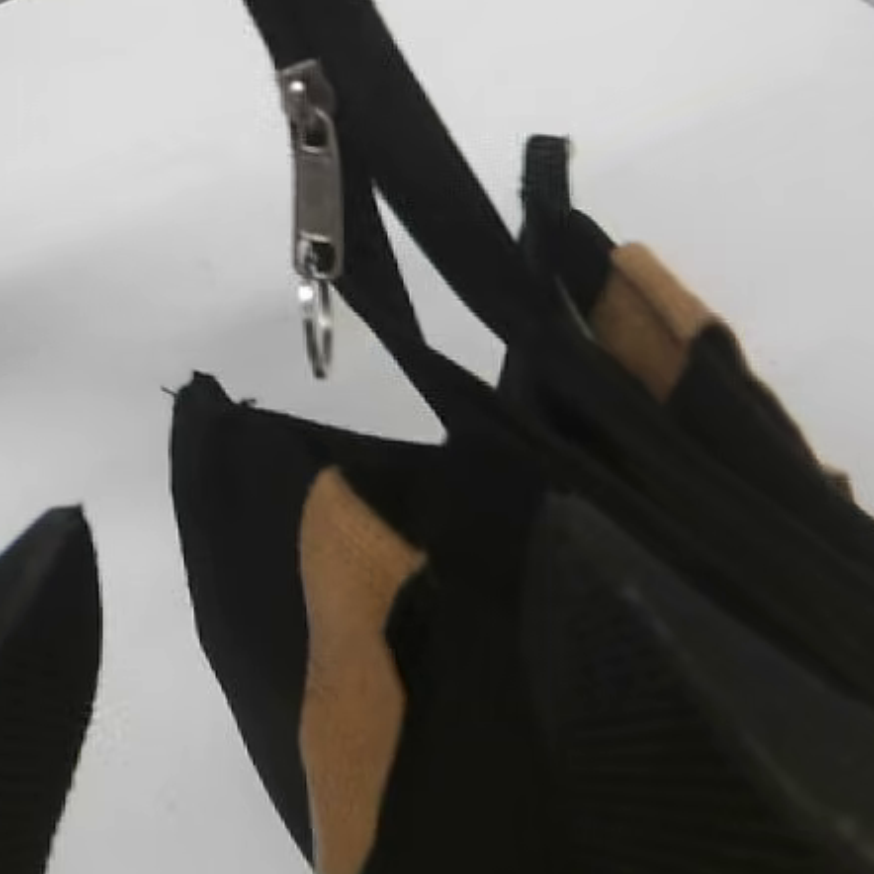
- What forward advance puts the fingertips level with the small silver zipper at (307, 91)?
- Close to 2.0 inches.
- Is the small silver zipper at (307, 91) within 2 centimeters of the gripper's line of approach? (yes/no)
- No
